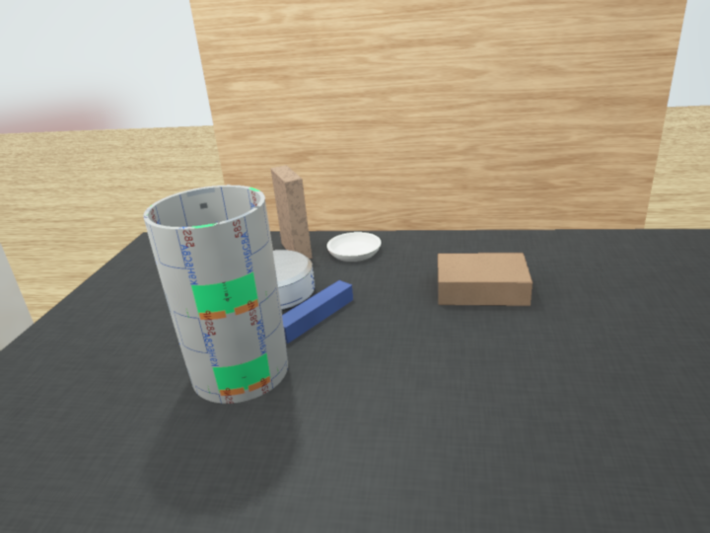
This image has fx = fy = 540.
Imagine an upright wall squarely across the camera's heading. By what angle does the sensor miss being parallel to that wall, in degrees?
27
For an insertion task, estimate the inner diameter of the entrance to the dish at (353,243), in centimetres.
6.0
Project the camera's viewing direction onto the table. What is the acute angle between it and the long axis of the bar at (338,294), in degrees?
43
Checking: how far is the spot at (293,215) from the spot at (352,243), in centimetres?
9.5
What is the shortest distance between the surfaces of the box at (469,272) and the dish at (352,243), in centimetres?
8.6
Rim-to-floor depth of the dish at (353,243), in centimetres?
0.9
